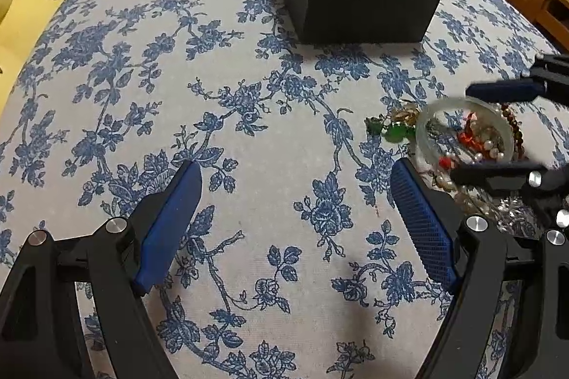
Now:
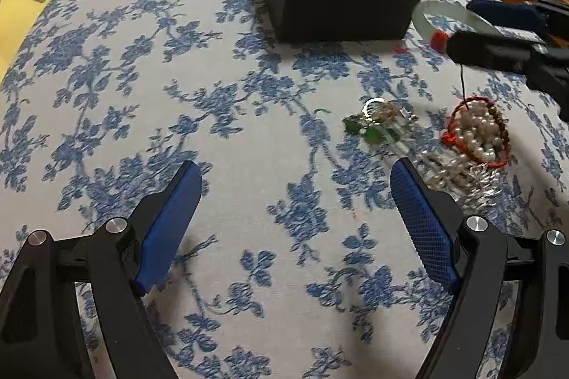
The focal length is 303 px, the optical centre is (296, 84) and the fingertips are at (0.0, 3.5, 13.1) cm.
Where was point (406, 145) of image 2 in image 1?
[426, 145]
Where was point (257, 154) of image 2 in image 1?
[282, 151]
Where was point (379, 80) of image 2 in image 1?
[399, 82]
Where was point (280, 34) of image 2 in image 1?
[302, 35]
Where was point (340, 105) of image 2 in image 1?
[362, 105]
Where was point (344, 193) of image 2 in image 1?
[368, 190]
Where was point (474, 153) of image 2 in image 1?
[490, 153]
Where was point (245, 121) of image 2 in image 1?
[269, 120]
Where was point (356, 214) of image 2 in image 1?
[379, 211]
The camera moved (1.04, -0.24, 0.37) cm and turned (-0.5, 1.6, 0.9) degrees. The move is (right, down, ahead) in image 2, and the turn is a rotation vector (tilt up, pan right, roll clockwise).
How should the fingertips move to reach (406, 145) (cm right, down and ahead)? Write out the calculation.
Same point in image 1: (426, 145)
Lens distortion: too large to triangulate
Depth by eye: about 19.3 cm
Right of the camera: about 7.4 cm
Down from the camera: about 4.1 cm
Offset = (right, down, depth) - fingertips = (7.4, 4.1, 19.3) - (0.0, 3.5, 13.1) = (7.4, 0.6, 6.2) cm
Between the fingers? no
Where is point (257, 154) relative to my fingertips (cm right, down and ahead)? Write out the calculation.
Same point in image 1: (282, 151)
Lens distortion: small
Corrected for the turn = (282, 151) rotated by (0.5, -1.6, -0.9) degrees = (275, 149)
Disparity in x = 275 - 257 = 18 px
Pixels from centre = 275 - 296 = -21 px
Depth = (focal length * move right - pixels from centre * move ahead) / disparity = (303 * 1.04 - (-21) * 0.37) / 18 = (315.12 - (-7.77)) / 18 = 322.89 / 18 = 17.9 cm
Right of the camera = (x - centre x) * depth / focal length = (257 - 296) * 17.9 / 303 = -2.3 cm
Down from the camera = (y - centre y) * depth / focal length = (154 - 84) * 17.9 / 303 = 4.1 cm
Offset = (right, down, depth) - fingertips = (-2.3, 4.1, 17.9) - (0.0, 3.5, 13.1) = (-2.3, 0.6, 4.8) cm
Between the fingers? no
